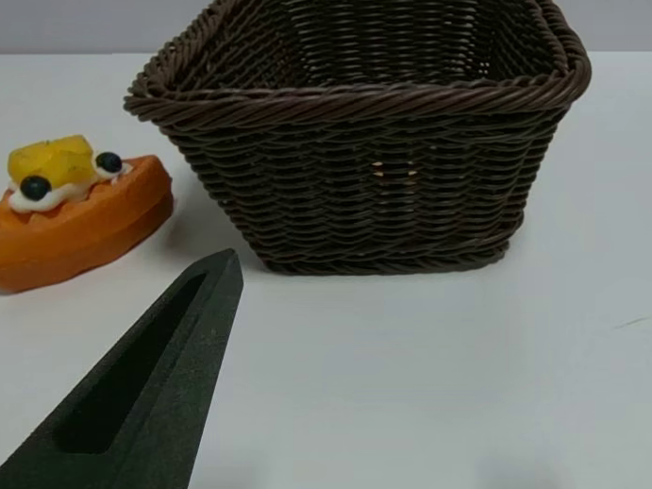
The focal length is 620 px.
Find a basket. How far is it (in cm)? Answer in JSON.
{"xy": [358, 97], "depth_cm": 23.8}
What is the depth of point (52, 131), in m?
0.475
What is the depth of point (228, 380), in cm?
26.4
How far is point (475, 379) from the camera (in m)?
0.263
